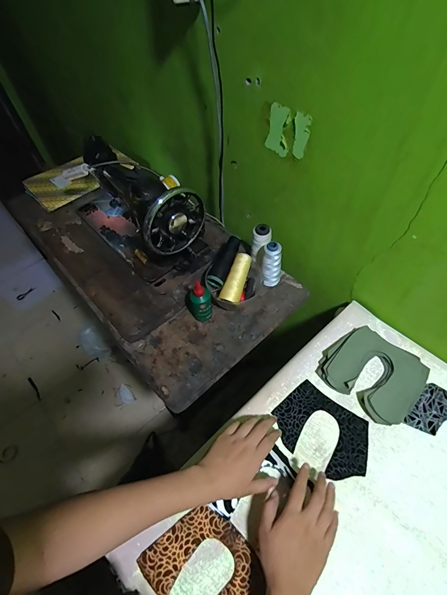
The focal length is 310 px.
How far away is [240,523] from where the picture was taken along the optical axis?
46.5cm

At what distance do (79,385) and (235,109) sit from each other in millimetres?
1245

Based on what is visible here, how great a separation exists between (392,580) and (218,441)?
0.28m

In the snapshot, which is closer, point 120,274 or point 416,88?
point 416,88

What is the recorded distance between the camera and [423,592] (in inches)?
15.96

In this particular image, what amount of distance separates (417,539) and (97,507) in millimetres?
432

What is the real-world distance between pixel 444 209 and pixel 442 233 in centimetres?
3.7

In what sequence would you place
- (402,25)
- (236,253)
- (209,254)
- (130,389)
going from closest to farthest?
1. (402,25)
2. (236,253)
3. (209,254)
4. (130,389)

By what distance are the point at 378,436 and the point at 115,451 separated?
104.9 centimetres

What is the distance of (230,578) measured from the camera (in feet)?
1.40

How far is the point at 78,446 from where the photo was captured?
1221mm

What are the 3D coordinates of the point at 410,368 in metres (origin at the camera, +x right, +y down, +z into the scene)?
(0.331, 0.127, 0.553)

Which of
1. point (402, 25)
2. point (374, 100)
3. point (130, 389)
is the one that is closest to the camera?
point (402, 25)

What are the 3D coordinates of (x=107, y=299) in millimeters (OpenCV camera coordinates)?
(-253, 4, 682)

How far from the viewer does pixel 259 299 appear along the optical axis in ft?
2.27

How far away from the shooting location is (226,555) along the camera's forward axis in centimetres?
44.6

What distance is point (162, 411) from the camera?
49.81 inches

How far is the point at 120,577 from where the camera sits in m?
0.43

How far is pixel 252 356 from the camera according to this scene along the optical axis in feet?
3.91

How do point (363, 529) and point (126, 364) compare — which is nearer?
point (363, 529)

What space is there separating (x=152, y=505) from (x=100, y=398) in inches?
40.95

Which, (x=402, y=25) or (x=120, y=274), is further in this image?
(x=120, y=274)

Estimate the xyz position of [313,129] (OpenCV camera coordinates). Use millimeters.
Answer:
(148, -276, 510)
